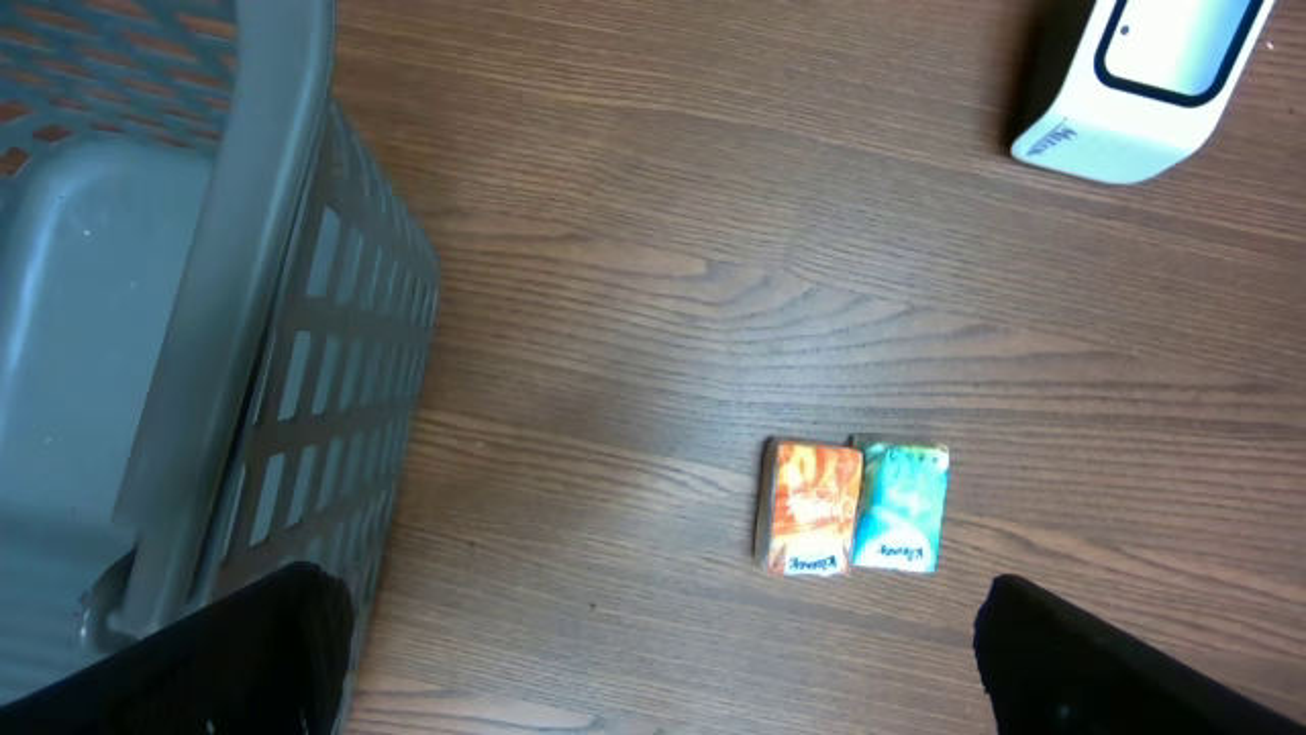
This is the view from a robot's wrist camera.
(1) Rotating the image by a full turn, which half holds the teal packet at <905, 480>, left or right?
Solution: right
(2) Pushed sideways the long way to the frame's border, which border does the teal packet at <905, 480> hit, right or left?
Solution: left
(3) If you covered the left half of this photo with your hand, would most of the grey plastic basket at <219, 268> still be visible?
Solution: no
